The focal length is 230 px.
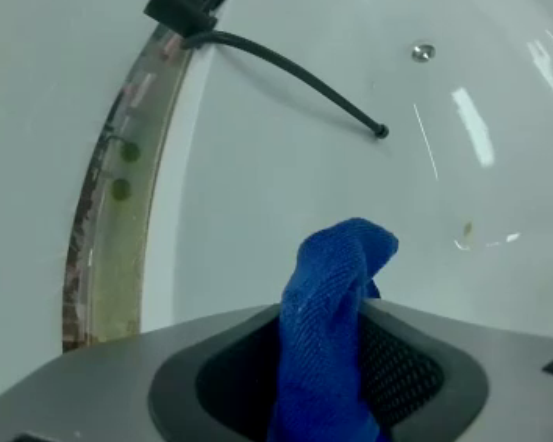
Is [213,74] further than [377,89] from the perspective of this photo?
No

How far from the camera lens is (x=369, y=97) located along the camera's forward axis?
1.253 feet

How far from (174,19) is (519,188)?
606 millimetres

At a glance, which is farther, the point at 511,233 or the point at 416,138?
the point at 416,138

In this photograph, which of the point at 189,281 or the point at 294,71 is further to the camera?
the point at 294,71

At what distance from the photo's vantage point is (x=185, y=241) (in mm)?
159

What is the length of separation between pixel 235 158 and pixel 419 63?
0.592m

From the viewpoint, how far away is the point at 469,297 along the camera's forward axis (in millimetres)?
322

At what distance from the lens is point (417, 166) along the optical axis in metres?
0.394

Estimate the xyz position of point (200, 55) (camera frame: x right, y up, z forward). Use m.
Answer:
(-0.088, 0.177, 0.218)

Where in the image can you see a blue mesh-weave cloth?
(327, 325)

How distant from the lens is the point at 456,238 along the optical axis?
349mm

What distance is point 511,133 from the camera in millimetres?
306

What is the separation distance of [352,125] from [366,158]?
0.055 metres

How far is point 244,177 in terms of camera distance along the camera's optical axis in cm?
19.8

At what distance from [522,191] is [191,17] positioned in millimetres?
593

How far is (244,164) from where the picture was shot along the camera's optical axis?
0.201 m

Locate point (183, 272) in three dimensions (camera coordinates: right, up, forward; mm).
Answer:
(-61, -34, 154)
